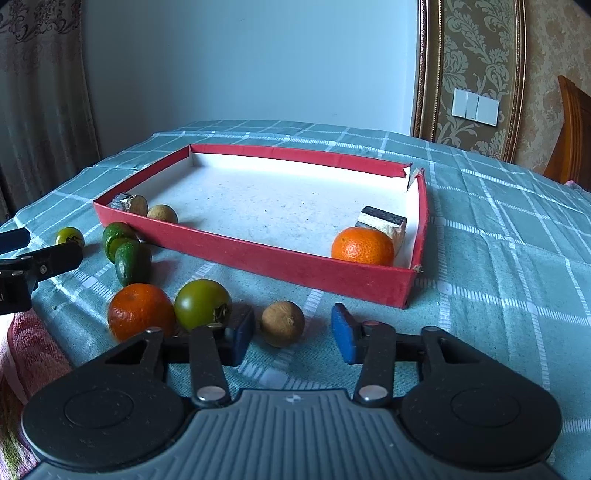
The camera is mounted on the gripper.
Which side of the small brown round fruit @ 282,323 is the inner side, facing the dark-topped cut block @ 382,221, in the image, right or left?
Right
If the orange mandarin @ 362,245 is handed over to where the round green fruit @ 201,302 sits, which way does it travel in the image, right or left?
Left
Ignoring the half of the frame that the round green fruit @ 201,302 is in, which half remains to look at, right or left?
Right
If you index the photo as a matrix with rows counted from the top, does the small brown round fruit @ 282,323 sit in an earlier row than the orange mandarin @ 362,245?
No
